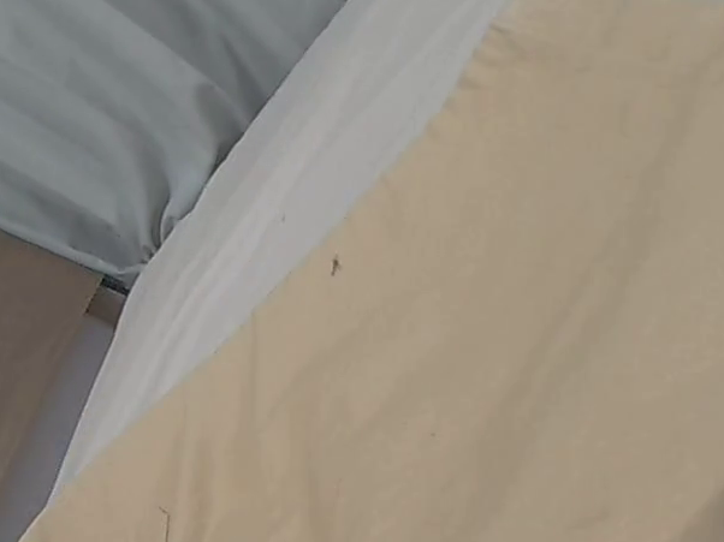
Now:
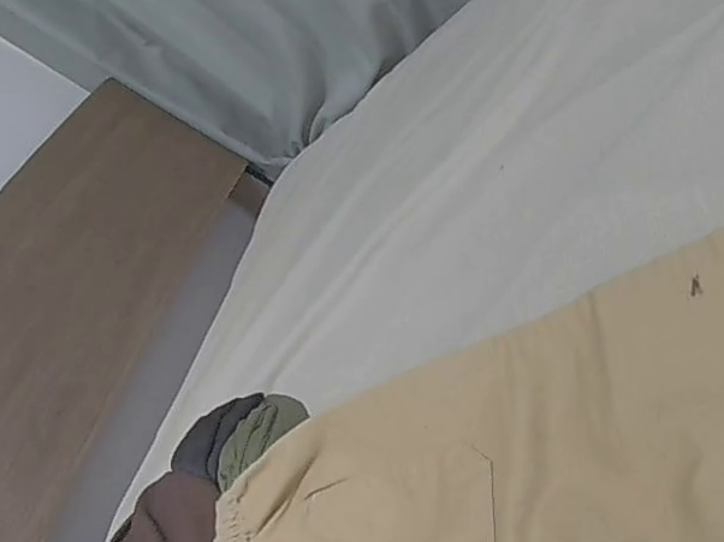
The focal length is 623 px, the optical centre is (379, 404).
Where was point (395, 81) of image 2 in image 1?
[230, 164]
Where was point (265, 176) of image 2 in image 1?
[121, 286]
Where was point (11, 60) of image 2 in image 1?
out of view
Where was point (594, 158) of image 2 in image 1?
[363, 176]
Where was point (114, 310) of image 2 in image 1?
out of view
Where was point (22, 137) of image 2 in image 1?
out of view
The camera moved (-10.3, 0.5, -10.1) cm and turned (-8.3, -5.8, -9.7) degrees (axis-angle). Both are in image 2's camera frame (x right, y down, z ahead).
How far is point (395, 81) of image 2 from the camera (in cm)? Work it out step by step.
Same point in image 1: (230, 164)
Lens distortion: too large to triangulate
Estimated depth ≈ 107.8 cm
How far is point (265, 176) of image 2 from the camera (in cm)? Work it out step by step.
Same point in image 1: (121, 286)
Lens distortion: too large to triangulate
Estimated depth ≈ 142.9 cm
